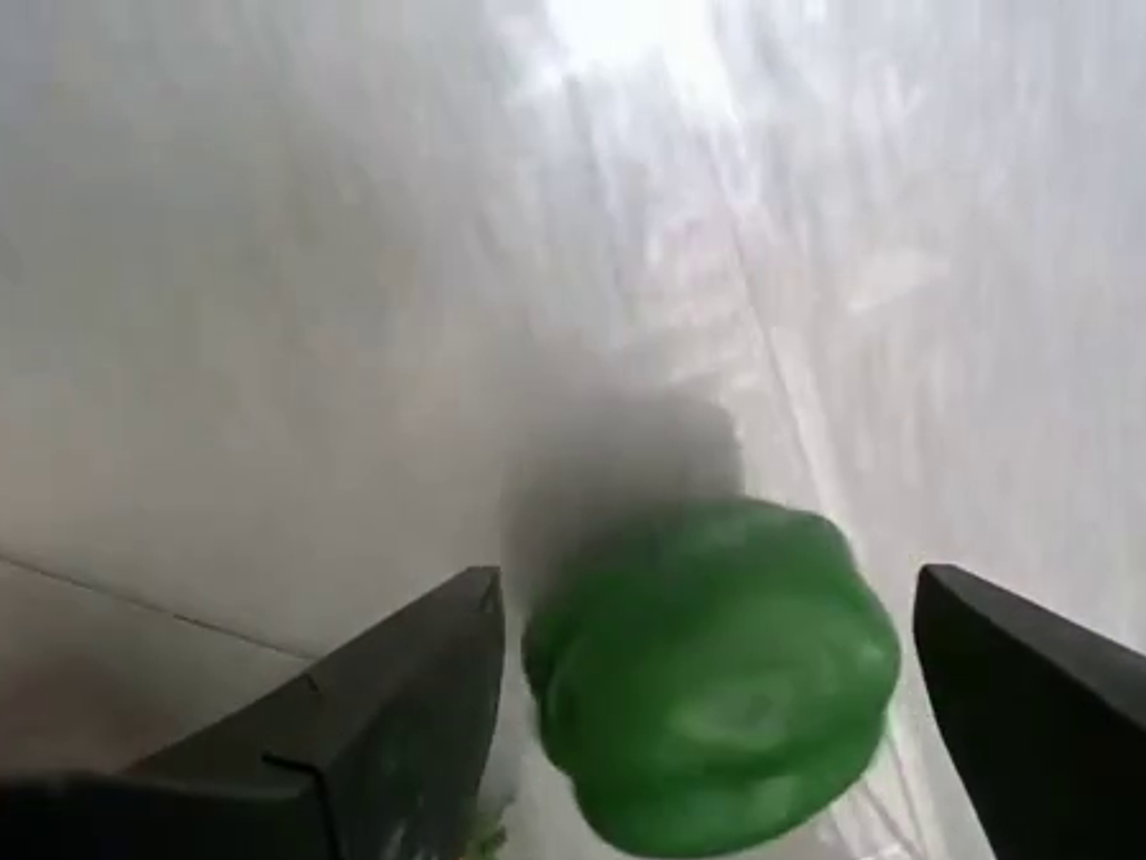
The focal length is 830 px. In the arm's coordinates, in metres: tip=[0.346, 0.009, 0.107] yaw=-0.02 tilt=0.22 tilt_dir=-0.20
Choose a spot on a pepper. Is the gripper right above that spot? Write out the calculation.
Pepper: at (715, 677)
Where the gripper would land: (580, 382)
Gap right in the image: about 0.015 m
Gap up in the image: about -0.039 m
Image right, in the arm's axes = (cos(yaw), sin(yaw)) = (cos(-0.02), sin(-0.02)) = (1.000, -0.020)
Image up, in the arm's axes = (-sin(yaw), cos(yaw)) = (0.020, 1.000)
Move = gap right * image right + gap up * image up = 0.015 * (1.000, -0.020) + (-0.039) * (0.020, 1.000) = (0.014, -0.039) m
New position = tip + move = (0.346, 0.009) + (0.014, -0.039) = (0.360, -0.030) m
Distance to move = sqrt(0.014^2 + (-0.039)^2) = 0.041 m
Lined up (within 0.02 m)? 0.041 >= 0.02, so no
